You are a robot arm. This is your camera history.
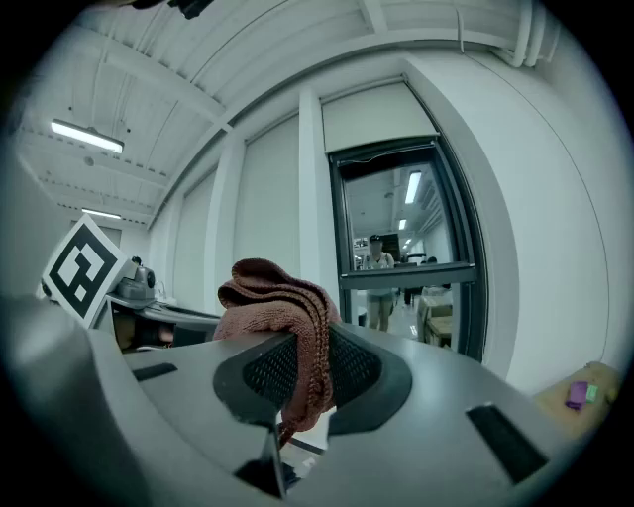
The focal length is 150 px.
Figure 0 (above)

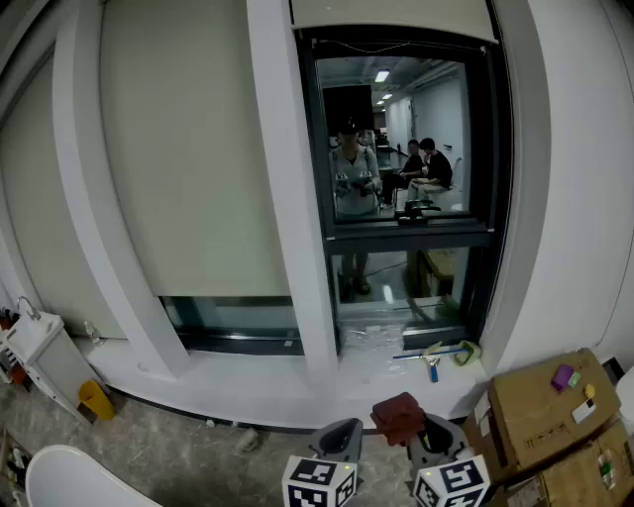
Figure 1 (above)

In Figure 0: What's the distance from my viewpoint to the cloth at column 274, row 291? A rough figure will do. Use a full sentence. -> The cloth at column 274, row 291 is at a depth of 4 inches.
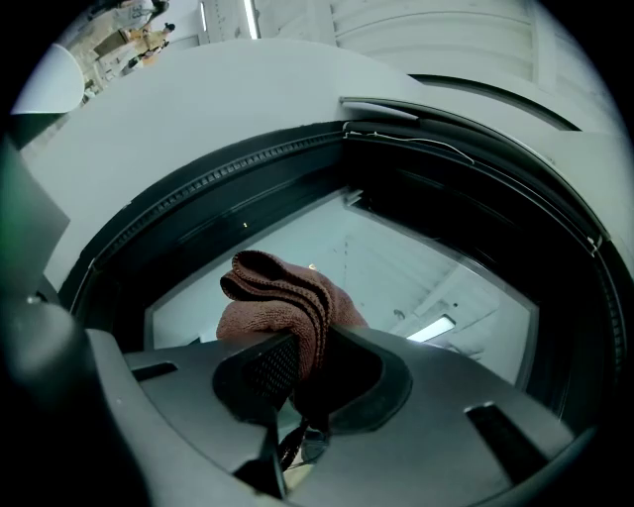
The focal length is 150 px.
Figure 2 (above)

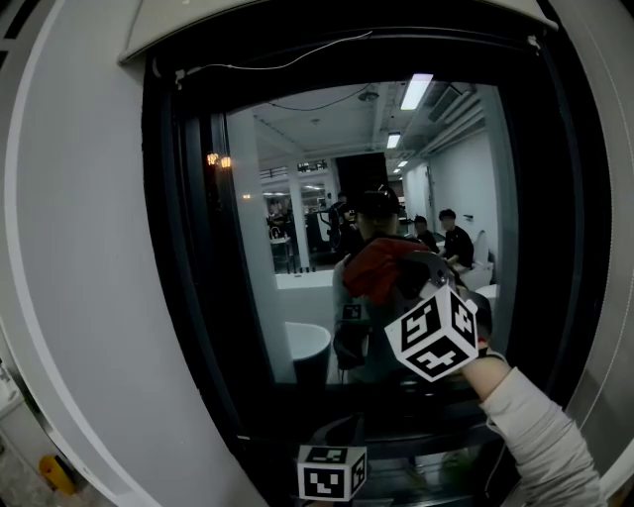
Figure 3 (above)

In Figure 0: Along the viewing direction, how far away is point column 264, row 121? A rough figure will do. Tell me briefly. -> The scene depth at point column 264, row 121 is 47 inches.
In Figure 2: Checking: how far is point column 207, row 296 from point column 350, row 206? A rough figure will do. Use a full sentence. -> The 3D distance between point column 207, row 296 and point column 350, row 206 comes to 24 inches.
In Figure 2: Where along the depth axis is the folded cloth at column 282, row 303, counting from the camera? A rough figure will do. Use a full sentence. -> The folded cloth at column 282, row 303 appears at a camera distance of 4 inches.
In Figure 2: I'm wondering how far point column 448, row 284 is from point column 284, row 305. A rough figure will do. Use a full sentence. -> In the real scene, point column 284, row 305 and point column 448, row 284 are separated by 71 inches, point to point.
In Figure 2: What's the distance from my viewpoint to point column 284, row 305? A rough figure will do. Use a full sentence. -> Measured from the camera, point column 284, row 305 is 4 inches away.
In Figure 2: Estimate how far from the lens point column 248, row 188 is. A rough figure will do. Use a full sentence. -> Relative to the camera, point column 248, row 188 sits at a depth of 12 inches.
